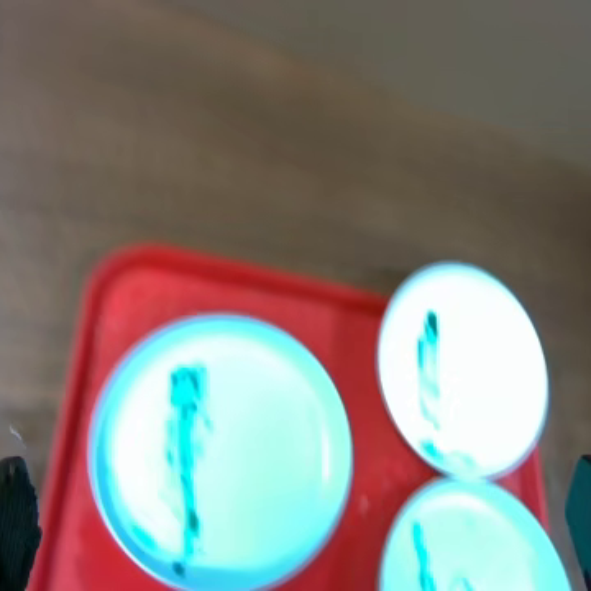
The plate at (x=220, y=465) closer than 10 cm to the fingertips? Write 1 for yes and 0 for no.

0

